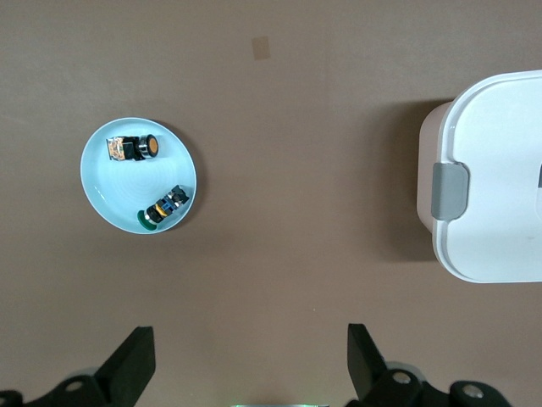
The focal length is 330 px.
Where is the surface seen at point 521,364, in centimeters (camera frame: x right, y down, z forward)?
(45.1, 28.6, 59.4)

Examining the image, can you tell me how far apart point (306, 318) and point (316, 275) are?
0.087 m

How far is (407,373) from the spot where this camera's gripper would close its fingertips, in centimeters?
8.1

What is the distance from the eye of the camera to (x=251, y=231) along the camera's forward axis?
549 millimetres

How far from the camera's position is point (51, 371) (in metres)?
0.646

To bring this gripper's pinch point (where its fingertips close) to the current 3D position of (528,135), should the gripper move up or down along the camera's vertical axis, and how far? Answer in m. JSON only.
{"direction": "up", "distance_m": 0.137}

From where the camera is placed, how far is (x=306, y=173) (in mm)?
519

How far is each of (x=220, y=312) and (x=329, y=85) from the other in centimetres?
42.5

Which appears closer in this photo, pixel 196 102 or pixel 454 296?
pixel 196 102

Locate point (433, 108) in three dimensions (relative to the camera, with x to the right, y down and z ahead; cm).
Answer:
(23.7, -14.6, 48.4)

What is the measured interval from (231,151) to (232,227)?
0.126 metres

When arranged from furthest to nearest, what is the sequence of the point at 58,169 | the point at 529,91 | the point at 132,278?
the point at 132,278
the point at 58,169
the point at 529,91

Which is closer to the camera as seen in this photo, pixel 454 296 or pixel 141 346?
pixel 141 346

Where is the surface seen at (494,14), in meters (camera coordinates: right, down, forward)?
(0.305, -0.265, 0.449)

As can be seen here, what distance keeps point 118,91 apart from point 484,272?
0.559 metres

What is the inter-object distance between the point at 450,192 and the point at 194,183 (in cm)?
36.0

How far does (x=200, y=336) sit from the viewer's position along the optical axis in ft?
1.995

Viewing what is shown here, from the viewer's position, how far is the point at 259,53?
18.72 inches

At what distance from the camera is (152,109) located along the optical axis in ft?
1.652

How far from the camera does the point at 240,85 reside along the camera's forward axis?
48.8 centimetres

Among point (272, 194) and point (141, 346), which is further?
point (272, 194)

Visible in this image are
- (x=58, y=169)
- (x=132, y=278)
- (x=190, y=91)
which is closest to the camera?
(x=190, y=91)

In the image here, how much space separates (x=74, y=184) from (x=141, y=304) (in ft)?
0.787

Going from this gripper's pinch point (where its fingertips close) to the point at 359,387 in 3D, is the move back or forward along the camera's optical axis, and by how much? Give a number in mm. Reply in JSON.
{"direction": "back", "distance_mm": 36}

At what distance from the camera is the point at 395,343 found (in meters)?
0.594

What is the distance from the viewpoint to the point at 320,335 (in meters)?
0.596

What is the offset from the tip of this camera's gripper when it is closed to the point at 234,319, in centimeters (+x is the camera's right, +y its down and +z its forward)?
(-6.1, 14.1, 43.1)
